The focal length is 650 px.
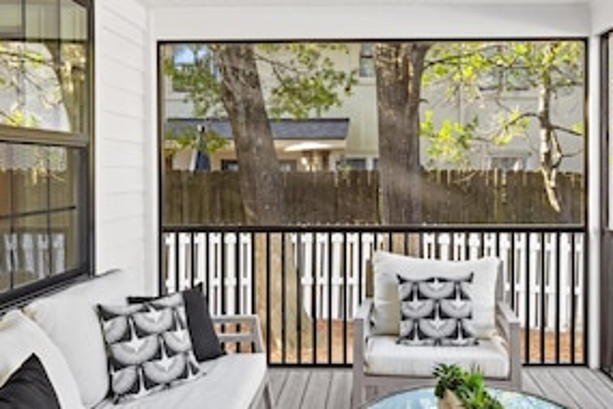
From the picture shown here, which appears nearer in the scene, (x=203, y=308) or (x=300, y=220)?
(x=203, y=308)

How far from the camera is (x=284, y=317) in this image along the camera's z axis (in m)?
4.93

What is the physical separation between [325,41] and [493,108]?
1812 mm

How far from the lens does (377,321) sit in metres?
3.99

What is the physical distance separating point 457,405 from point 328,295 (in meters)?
2.53

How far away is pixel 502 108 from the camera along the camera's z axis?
5.58m

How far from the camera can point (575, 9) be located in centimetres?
437

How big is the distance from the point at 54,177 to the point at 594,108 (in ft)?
11.6

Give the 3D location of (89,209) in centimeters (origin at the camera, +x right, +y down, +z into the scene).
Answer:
(-124, 2, 395)

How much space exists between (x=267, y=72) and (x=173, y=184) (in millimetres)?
1328

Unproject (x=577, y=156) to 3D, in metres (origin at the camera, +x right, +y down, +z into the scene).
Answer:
(2.26, -0.40, 5.11)

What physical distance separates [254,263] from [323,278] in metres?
0.53

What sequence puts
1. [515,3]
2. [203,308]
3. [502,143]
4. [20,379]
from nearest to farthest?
1. [20,379]
2. [203,308]
3. [515,3]
4. [502,143]

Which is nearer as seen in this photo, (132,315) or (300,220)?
(132,315)

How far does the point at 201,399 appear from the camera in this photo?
2.89 m

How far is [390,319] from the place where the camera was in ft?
13.0

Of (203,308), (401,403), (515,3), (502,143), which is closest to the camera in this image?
(401,403)

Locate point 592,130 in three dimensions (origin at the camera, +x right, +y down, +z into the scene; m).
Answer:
(2.07, -0.54, 4.42)

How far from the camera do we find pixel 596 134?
4406mm

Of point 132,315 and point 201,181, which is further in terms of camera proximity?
point 201,181

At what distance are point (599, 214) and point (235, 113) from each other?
3.06 meters

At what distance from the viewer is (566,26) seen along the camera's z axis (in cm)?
439

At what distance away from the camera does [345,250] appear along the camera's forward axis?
192 inches
